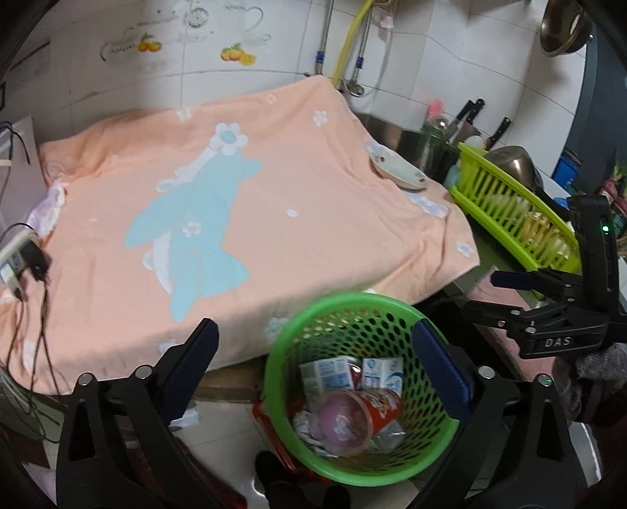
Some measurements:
Locate a lime dish rack and estimate the distance from the camera (centimeters).
Answer:
(513, 219), 41 cm
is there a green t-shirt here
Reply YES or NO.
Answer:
NO.
Can you tell how far the peach towel at pixel (235, 196) is from the camera? Report lengths in centimeters. Round it.
Answer:
42 cm.
Please tell me the depth of point (203, 83) as seen from the camera. Report lengths in centimeters. Round it.
Answer:
46 cm.
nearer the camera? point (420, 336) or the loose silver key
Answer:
Not visible.
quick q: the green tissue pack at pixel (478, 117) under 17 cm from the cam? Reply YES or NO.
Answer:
Can't see any green tissue pack.
